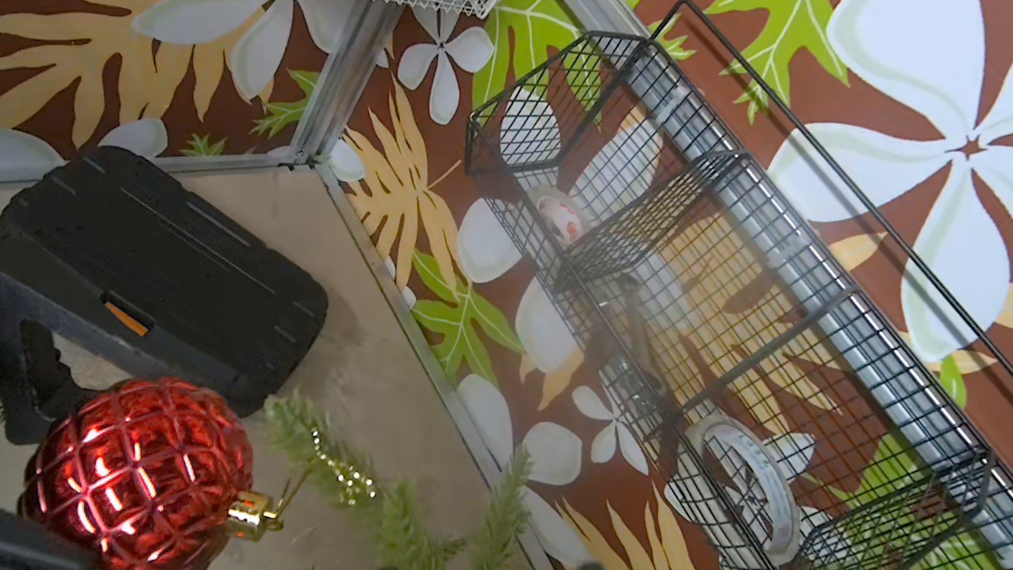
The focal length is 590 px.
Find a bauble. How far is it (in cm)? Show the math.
Position in the image: (141, 484)
Opposite edges: (79, 406), (210, 561)
Size in the image = √((210 − 79)² + (561 − 406)²) = 203 px
Actual size ≈ 5.0 cm
Distance = focal length × actual size / size in the image = 590 × 5.0 / 203 = 14.5 cm
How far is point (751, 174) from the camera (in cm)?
41.0
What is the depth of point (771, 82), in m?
0.422
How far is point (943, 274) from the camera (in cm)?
37.3
